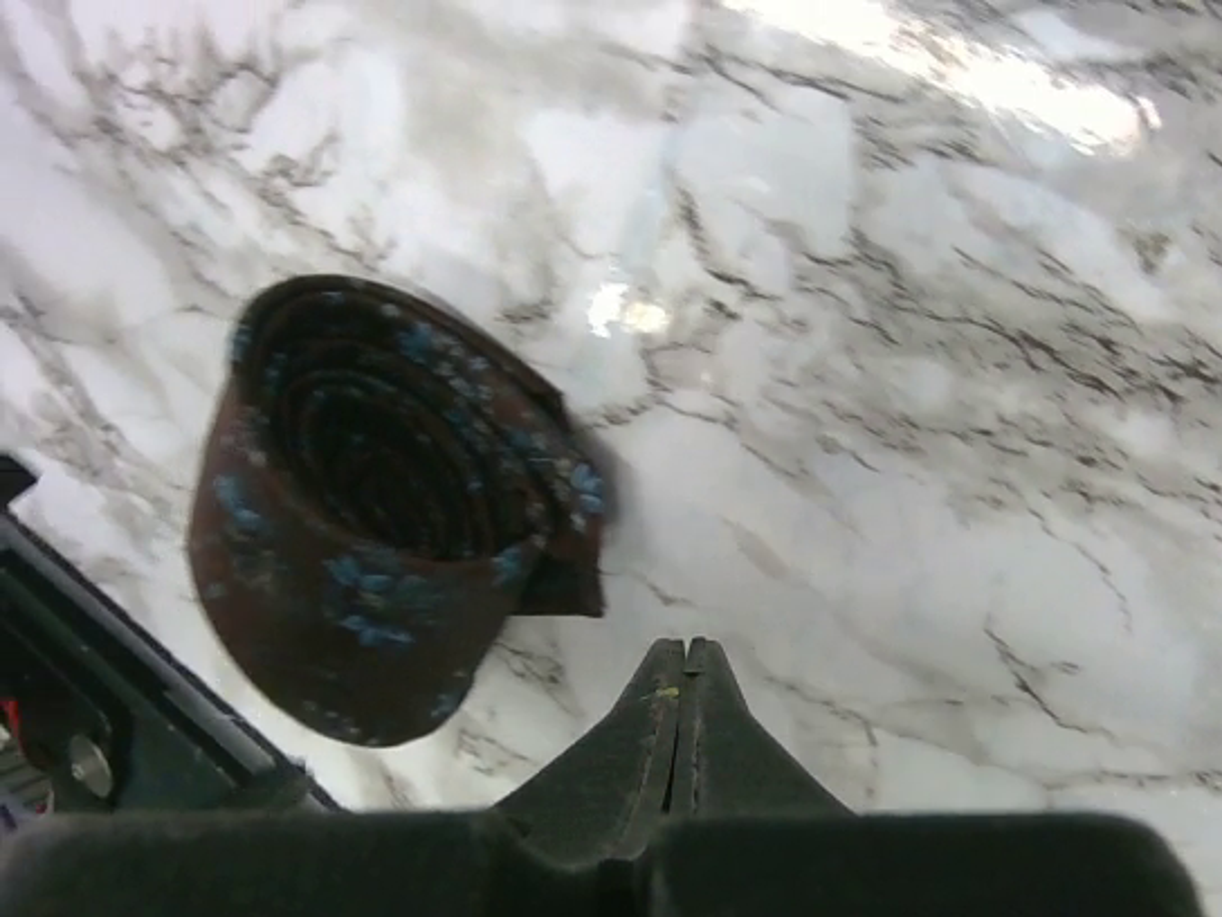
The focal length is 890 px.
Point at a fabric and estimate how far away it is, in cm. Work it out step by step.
Position in the image: (400, 493)
Edge pixels: (352, 742), (455, 316)
Apparent size = √((455 − 352)² + (742 − 316)²) = 438 px
Physical size ≈ 10.6 cm
Depth = focal length × physical size / apparent size = 890 × 10.6 / 438 = 21.5 cm
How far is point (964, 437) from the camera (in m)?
0.175
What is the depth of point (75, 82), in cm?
27.1
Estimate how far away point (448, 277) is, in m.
0.225
